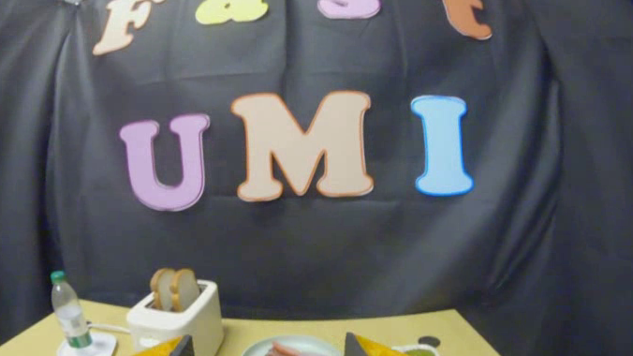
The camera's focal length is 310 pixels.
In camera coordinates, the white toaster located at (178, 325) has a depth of 40 cm.
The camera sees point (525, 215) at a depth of 73 cm.
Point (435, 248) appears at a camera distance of 78 cm.
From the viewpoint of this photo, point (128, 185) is 80 cm away.
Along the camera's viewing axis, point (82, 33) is 83 cm out.
